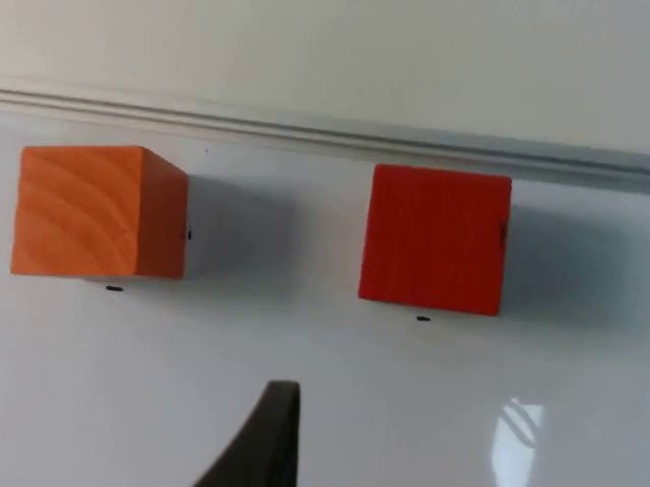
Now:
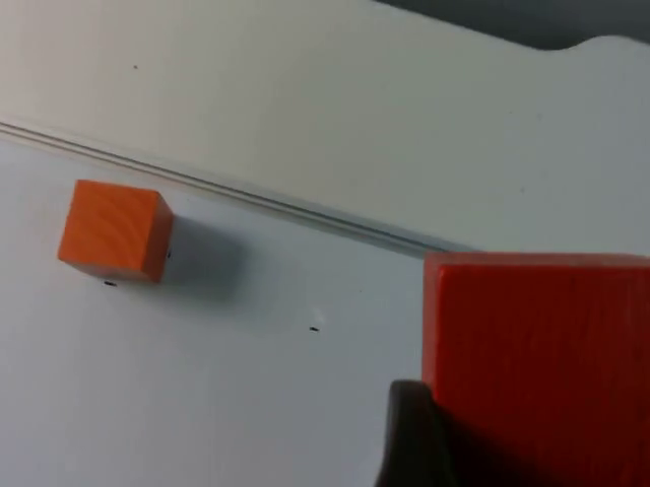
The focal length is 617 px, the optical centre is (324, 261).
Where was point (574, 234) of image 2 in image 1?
out of view
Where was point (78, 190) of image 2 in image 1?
[26, 163]
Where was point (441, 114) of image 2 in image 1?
out of view
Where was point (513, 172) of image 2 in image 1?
out of view
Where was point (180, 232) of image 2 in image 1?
[200, 200]
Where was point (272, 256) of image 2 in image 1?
[342, 217]
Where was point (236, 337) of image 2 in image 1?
[304, 347]
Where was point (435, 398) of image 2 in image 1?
on the gripper
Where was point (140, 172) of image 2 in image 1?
[131, 117]
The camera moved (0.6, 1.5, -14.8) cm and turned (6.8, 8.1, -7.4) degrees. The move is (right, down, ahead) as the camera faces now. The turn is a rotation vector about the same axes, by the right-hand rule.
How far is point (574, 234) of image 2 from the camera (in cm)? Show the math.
In image 1: out of view, so can't triangulate
Depth by eye ≈ 42.4 cm
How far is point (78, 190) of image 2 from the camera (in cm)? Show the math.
In image 1: (26, 163)
Lens distortion: small
Corrected for the turn = (26, 163) rotated by (-6.8, -8.1, 7.4) degrees = (-72, 186)
Parallax in x = -72 - 78 = -150 px
Pixels from centre = -72 - 324 = -396 px
Depth = (focal length * move right - pixels from centre * move ahead) / parallax = (617 * 0.6 - (-396) * (-14.8)) / (-150) = (370.2 - 5860.8) / (-150) = -5490.6 / (-150) = 36.6 cm
